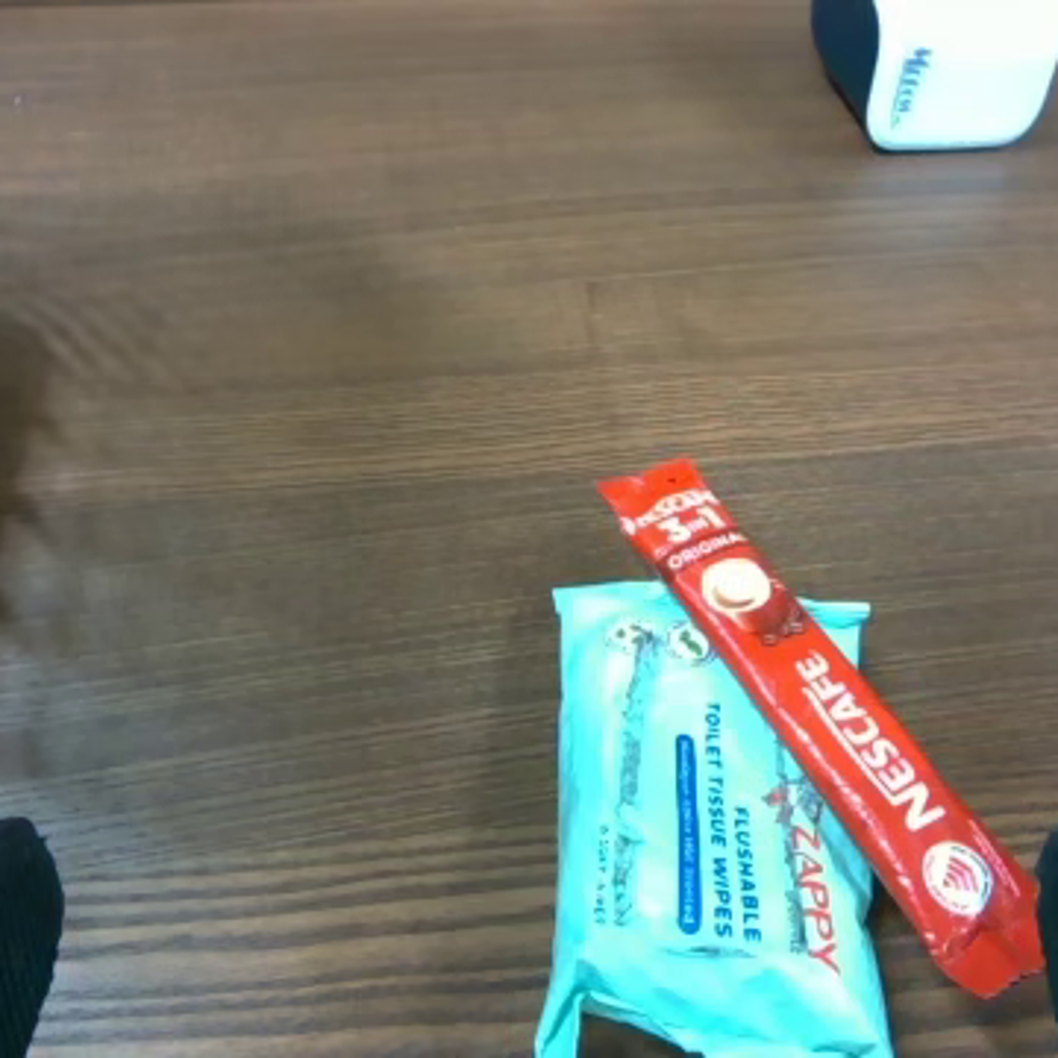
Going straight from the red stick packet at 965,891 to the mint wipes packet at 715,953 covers 6 cm.
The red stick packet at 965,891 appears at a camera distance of 20 cm.
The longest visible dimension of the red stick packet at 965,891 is 15 cm.
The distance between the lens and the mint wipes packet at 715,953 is 19 cm.
